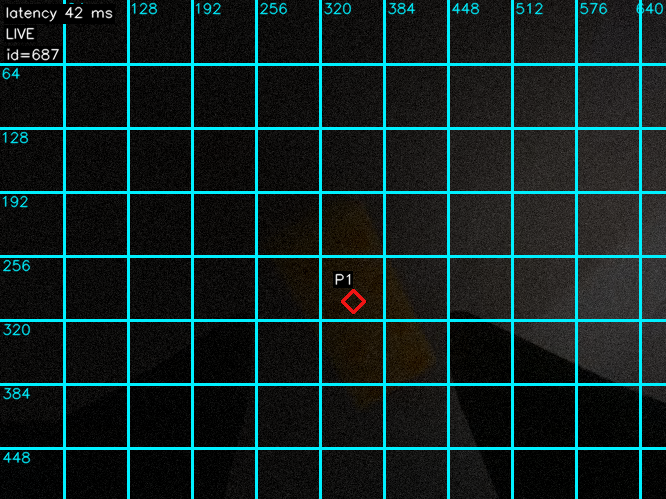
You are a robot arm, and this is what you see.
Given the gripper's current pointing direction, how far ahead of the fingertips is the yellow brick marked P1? 2.7 cm
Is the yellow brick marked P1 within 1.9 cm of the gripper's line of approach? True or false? true
